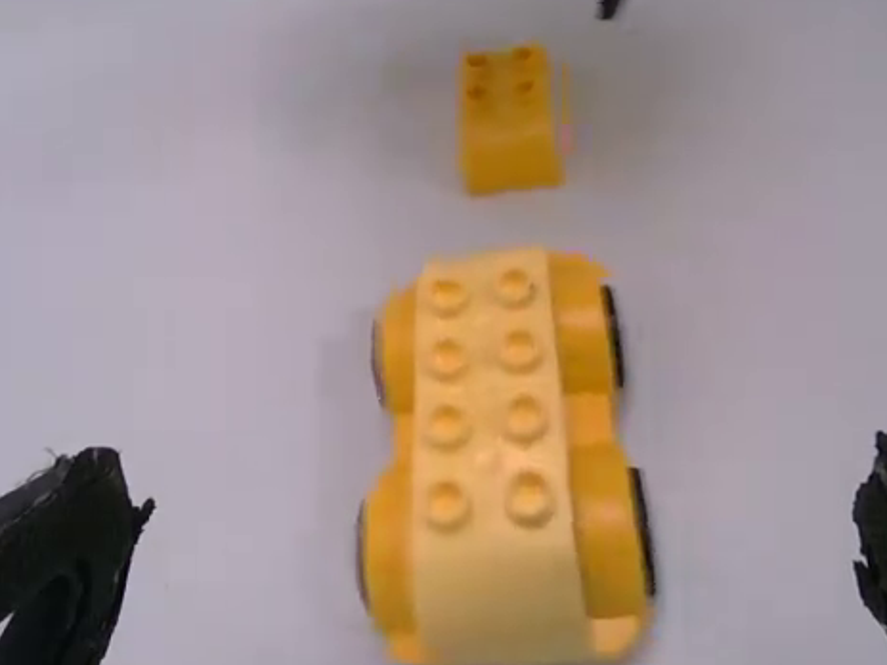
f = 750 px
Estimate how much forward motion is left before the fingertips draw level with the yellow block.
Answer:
6.2 inches forward.
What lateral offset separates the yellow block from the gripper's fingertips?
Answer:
Probably 0.3 inches to the right.
